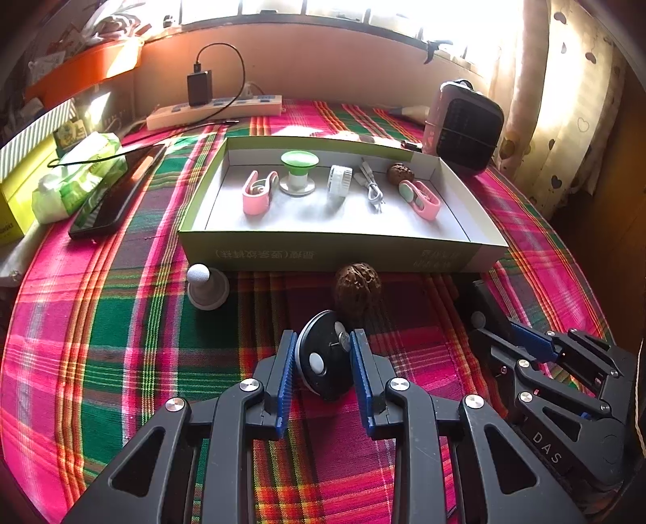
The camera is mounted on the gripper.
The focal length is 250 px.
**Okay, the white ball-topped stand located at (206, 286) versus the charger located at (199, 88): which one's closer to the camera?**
white ball-topped stand

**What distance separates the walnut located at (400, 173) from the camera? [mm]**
230

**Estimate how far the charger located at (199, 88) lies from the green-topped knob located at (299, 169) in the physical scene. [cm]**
32.2

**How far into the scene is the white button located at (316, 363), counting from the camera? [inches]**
4.0

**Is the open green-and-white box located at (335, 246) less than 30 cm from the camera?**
yes

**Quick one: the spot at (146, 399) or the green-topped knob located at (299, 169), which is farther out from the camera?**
green-topped knob located at (299, 169)

